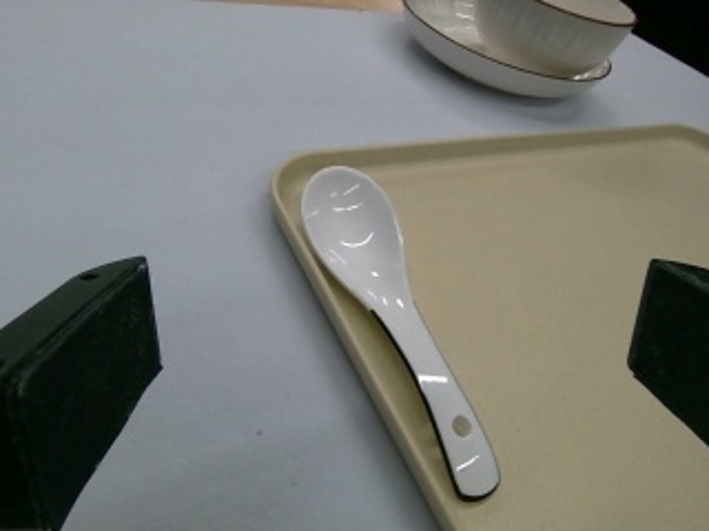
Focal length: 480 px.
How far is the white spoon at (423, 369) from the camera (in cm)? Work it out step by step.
True span ~ 14.5 cm
Edge pixels: (323, 168), (486, 495)
Span in pixels = sqrt((486 - 323)**2 + (495 - 168)**2) = 365 px
Depth = focal length * true span / span in pixels = 480 * 14.5 / 365 = 19.1 cm
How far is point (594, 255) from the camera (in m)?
0.250
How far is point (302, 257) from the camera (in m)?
0.190
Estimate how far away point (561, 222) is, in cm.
26.2
